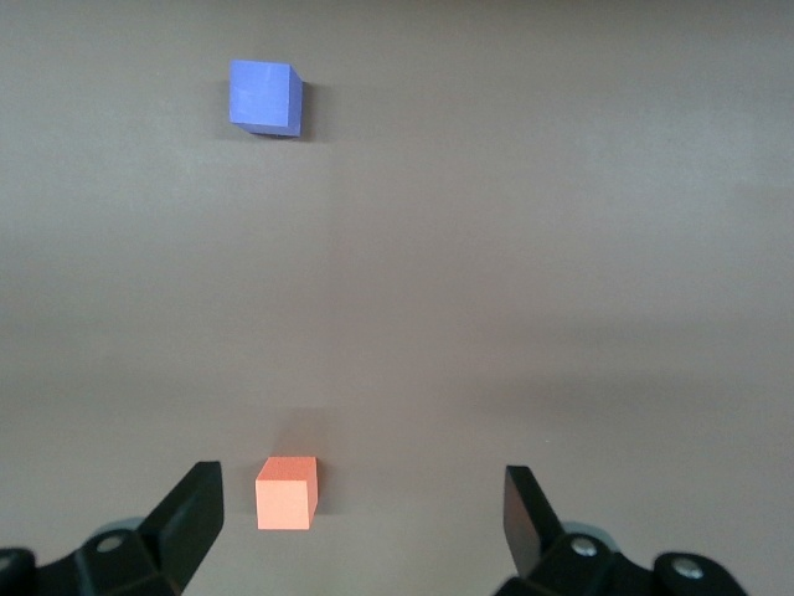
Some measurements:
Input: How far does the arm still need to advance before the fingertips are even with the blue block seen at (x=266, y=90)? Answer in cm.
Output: 34.5 cm more.
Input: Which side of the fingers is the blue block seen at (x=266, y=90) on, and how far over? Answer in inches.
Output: Best guess: 4.7 in left.
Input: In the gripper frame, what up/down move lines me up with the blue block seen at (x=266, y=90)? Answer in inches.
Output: It's 9.1 in up.
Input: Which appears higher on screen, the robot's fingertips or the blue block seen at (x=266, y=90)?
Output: In the photo, the blue block seen at (x=266, y=90) appears higher than the robot's fingertips.
